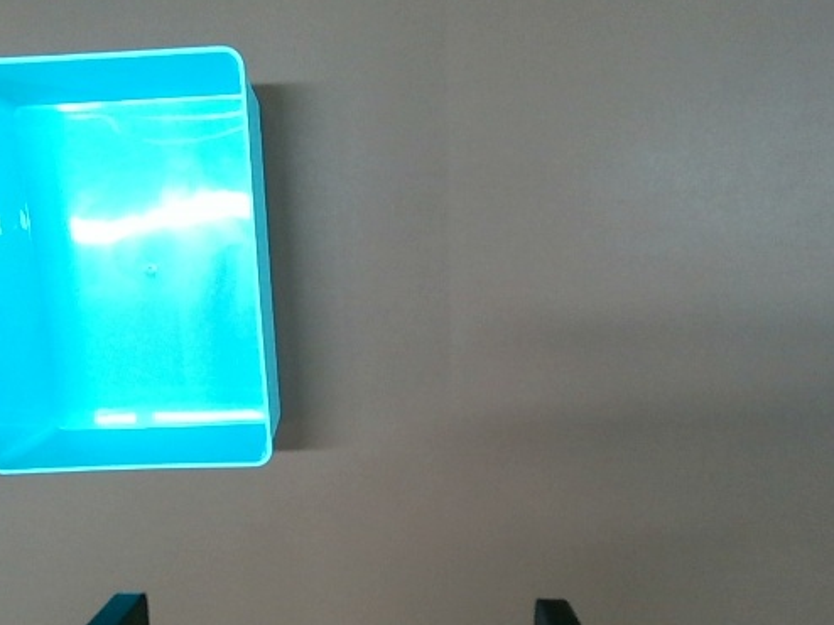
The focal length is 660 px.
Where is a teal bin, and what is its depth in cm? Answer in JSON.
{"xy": [102, 186], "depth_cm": 59.0}
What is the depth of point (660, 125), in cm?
57.5
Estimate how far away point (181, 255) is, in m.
0.60
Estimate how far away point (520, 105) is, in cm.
57.3
